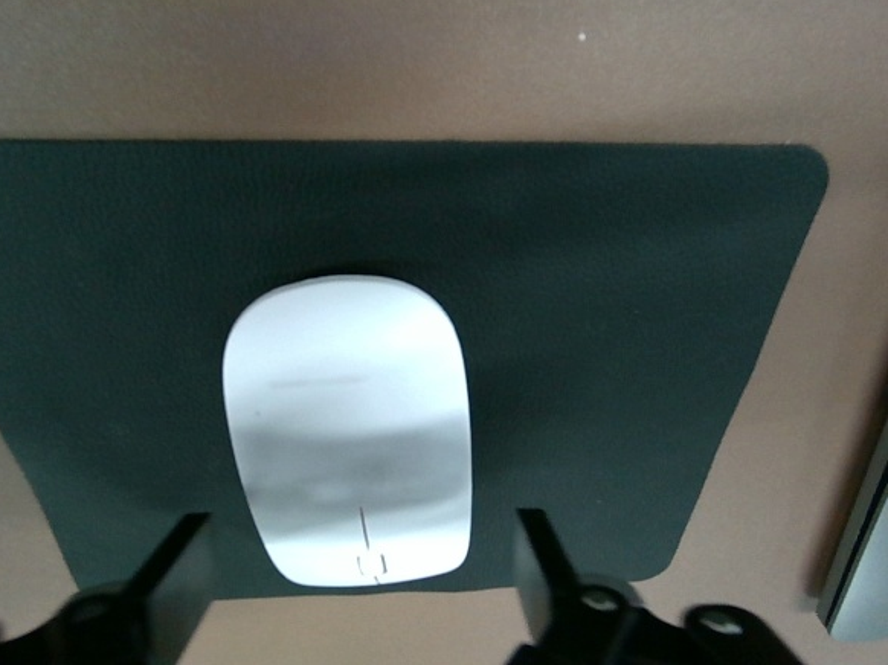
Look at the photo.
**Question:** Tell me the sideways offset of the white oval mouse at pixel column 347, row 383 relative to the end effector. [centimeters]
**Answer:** Left 0.3 centimeters.

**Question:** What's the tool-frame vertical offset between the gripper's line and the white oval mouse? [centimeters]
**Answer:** Up 4.6 centimeters.

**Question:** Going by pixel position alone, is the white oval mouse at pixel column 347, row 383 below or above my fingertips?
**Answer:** Above.

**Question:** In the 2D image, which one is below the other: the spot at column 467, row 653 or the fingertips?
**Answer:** The spot at column 467, row 653.

